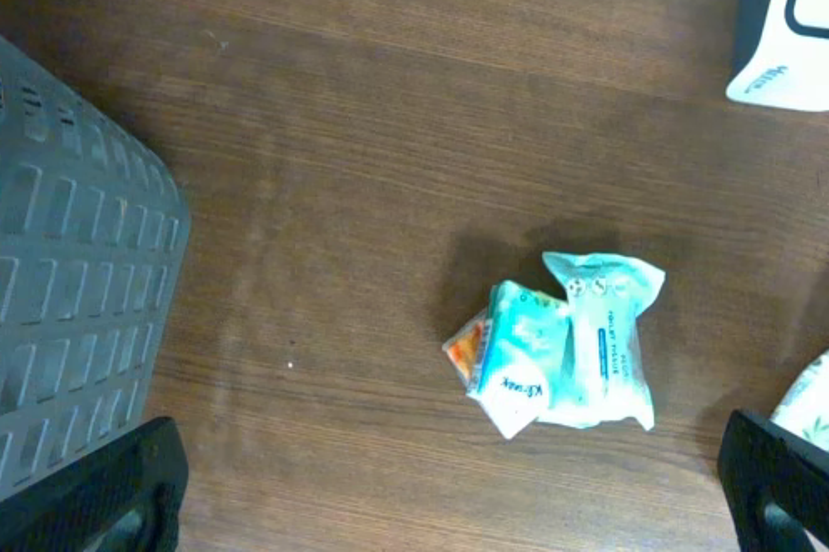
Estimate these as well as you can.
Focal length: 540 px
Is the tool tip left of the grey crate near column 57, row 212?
No
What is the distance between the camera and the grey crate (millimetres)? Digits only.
228
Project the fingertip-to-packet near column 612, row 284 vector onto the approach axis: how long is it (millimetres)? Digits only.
236
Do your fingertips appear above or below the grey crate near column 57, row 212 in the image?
Below
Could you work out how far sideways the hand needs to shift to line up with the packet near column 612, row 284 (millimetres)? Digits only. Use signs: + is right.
102
